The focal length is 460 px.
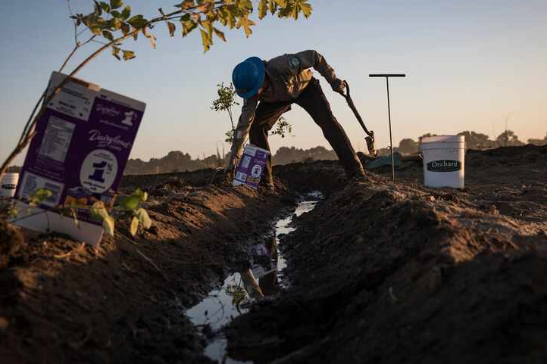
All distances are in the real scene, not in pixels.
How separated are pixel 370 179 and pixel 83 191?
19.2 feet

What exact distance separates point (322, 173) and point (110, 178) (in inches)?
468

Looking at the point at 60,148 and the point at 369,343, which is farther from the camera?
the point at 60,148

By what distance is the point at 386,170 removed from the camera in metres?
15.4

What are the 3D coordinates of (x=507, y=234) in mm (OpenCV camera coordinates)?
(1697, 378, 3367)

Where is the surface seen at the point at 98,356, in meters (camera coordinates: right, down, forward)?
(-0.85, 0.84, 2.24)

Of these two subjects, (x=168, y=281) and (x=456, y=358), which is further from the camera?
(x=168, y=281)

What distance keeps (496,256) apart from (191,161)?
186ft

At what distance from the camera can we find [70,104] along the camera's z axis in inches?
121

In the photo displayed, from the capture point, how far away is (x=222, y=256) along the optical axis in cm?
497

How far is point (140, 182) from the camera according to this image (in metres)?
19.8

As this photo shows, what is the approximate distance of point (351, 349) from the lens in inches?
87.8

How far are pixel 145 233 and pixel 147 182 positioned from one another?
1602cm

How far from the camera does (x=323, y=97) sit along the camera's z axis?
7.76 metres

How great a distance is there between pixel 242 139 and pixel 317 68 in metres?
1.71

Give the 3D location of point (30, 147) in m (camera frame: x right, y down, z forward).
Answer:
(-1.64, -0.23, 3.12)

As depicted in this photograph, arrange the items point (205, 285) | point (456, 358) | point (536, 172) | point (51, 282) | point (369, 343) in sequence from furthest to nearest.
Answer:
point (536, 172) > point (205, 285) > point (51, 282) > point (369, 343) > point (456, 358)

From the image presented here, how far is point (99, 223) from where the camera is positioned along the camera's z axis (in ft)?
10.6

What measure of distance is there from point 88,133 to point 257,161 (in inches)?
213

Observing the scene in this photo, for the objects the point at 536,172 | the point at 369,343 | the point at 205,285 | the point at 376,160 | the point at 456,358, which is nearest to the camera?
the point at 456,358

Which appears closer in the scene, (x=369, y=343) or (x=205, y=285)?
(x=369, y=343)

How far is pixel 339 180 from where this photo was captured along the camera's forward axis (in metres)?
12.0

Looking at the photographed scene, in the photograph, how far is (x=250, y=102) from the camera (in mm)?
7627
